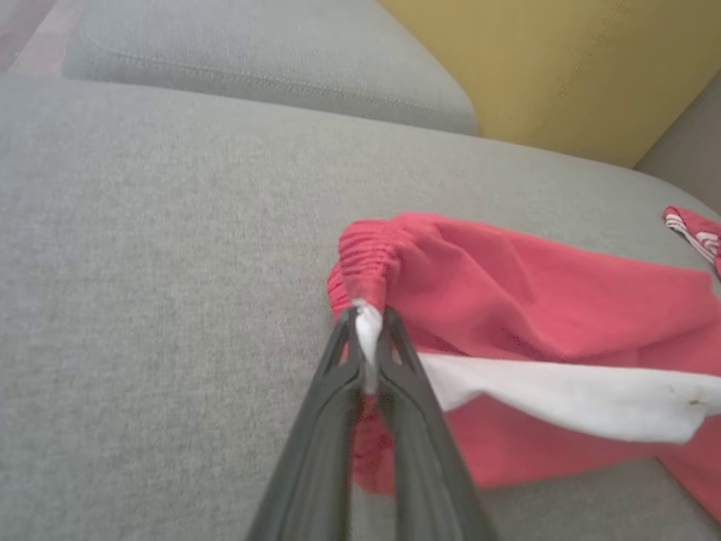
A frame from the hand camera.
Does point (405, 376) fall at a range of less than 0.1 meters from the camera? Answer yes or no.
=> Yes
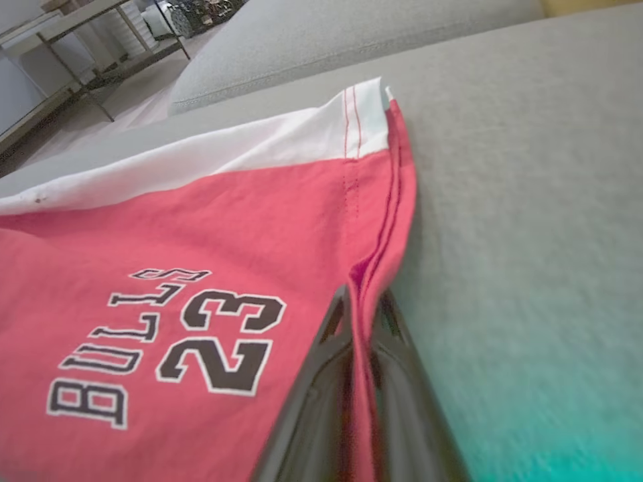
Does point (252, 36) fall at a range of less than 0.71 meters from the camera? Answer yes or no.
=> Yes
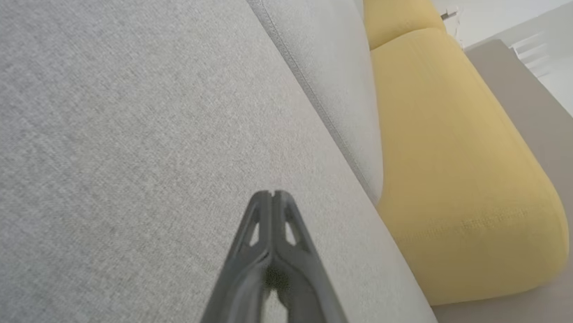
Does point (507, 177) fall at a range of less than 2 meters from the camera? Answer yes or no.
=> Yes
